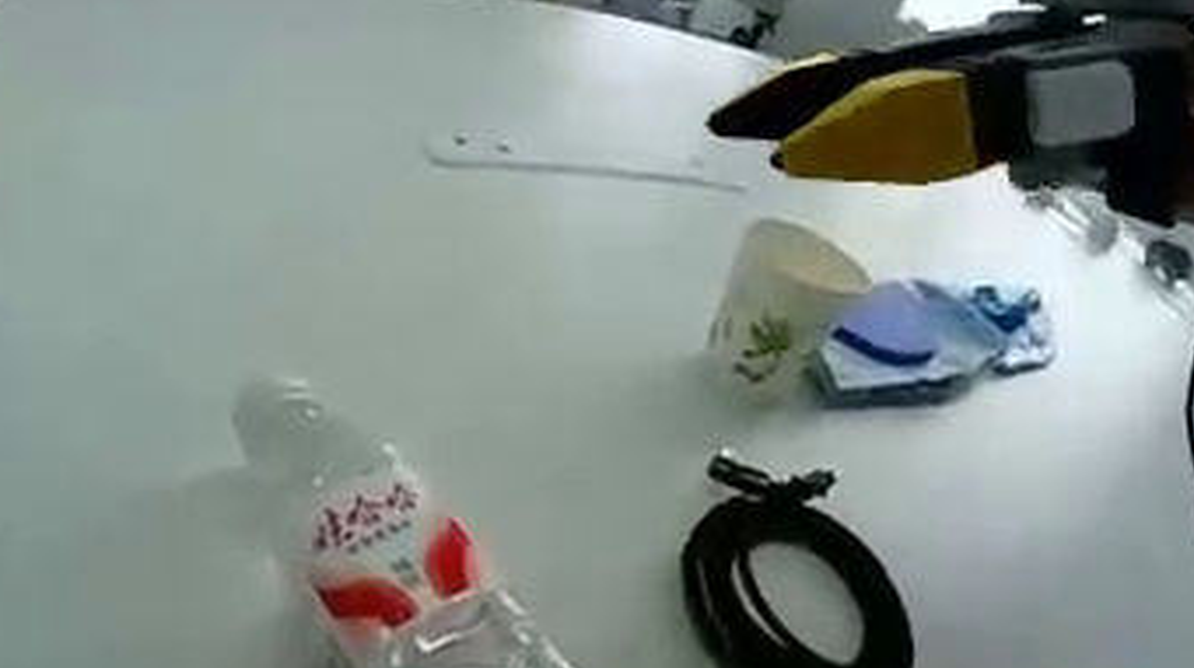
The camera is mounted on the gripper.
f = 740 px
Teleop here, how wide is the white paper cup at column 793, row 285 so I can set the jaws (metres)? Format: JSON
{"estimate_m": 0.06}

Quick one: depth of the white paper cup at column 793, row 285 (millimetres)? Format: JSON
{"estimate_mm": 348}

